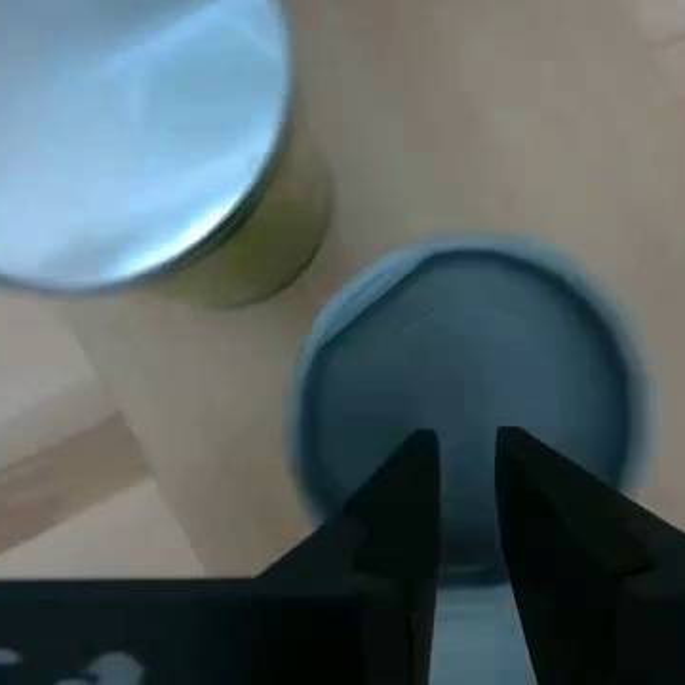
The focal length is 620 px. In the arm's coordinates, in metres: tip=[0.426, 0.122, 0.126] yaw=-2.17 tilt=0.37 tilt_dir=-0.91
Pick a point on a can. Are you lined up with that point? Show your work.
Can: pixel (558, 362)
Spot straight below the gripper: (457, 449)
Gap right in the picture ≈ 0.019 m
Gap up in the picture ≈ 0.017 m
Picture right, in the arm's axes = (cos(yaw), sin(yaw)) = (cos(-2.17), sin(-2.17)) = (-0.564, -0.826)
Picture up, in the arm's axes = (-sin(yaw), cos(yaw)) = (0.826, -0.564)
Move = gap right * picture right + gap up * picture up = 0.019 * (-0.564, -0.826) + 0.017 * (0.826, -0.564) = (0.003, -0.025) m
New position = tip + move = (0.426, 0.122) + (0.003, -0.025) = (0.429, 0.097) m
Length of the move = sqrt(0.003^2 + (-0.025)^2) = 0.025 m
Lined up (within 0.02 m)? 0.025 >= 0.02, so no
